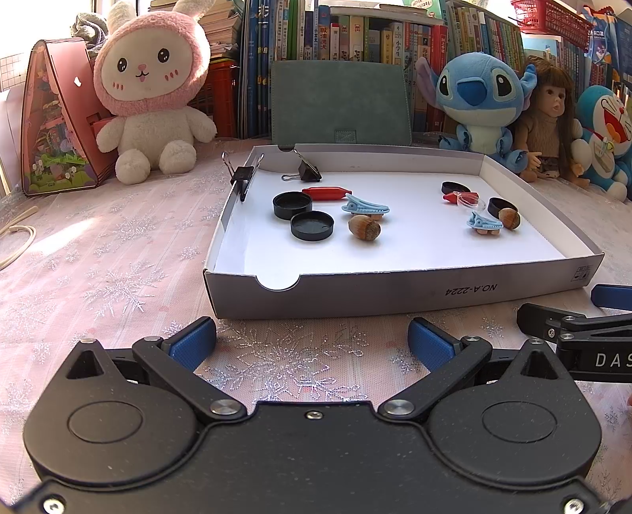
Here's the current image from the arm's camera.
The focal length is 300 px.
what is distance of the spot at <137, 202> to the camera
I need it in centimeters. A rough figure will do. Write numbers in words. twenty-seven centimetres
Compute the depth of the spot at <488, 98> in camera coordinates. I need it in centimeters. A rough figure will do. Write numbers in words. thirty-three centimetres
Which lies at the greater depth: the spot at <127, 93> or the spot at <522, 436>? the spot at <127, 93>
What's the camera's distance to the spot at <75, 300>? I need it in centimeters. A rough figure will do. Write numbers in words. sixteen centimetres
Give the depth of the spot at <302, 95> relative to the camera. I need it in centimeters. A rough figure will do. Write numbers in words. thirty-nine centimetres
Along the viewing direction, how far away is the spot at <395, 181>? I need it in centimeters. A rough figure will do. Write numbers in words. thirty-one centimetres
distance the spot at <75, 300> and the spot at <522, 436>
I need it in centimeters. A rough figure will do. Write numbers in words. twenty-four centimetres
